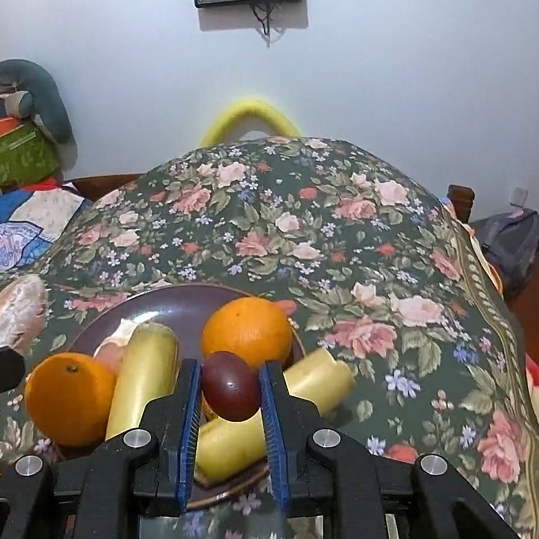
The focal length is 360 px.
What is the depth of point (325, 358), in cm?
19.1
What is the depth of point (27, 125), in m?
1.33
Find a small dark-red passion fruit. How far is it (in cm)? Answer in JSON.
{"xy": [231, 386], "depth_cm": 10.9}
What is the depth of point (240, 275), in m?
0.40
